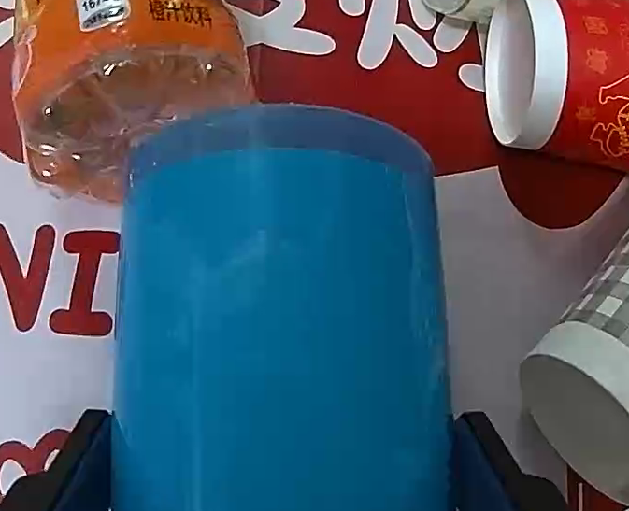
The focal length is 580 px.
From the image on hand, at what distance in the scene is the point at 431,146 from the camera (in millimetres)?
183

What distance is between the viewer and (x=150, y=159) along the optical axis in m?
0.108

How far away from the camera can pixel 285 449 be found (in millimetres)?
88

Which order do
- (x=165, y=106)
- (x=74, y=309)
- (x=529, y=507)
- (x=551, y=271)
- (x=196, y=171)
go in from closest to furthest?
(x=529, y=507) < (x=196, y=171) < (x=165, y=106) < (x=74, y=309) < (x=551, y=271)

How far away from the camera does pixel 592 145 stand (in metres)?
0.159

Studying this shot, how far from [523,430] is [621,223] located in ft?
0.280

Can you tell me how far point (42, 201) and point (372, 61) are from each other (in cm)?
11.9

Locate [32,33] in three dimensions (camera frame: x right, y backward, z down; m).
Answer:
(-0.064, -0.114, -0.052)

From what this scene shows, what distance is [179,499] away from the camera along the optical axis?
88 mm

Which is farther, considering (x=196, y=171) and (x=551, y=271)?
(x=551, y=271)

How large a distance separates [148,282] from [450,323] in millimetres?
93

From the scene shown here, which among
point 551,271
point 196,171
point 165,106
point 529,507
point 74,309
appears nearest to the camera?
point 529,507

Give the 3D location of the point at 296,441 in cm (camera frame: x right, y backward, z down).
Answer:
(-0.3, -8.9, 3.0)

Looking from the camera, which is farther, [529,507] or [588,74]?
[588,74]

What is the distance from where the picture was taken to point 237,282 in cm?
9.4

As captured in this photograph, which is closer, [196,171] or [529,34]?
[196,171]

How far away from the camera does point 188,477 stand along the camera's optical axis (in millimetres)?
88

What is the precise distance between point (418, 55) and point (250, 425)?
15.6cm

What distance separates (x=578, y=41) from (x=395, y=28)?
7.8 centimetres

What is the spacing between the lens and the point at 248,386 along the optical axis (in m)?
0.090

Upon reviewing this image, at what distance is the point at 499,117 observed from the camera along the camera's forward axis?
0.184 meters

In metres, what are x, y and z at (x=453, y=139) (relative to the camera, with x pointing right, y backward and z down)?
(0.047, -0.186, -0.039)

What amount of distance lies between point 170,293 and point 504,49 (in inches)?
5.41
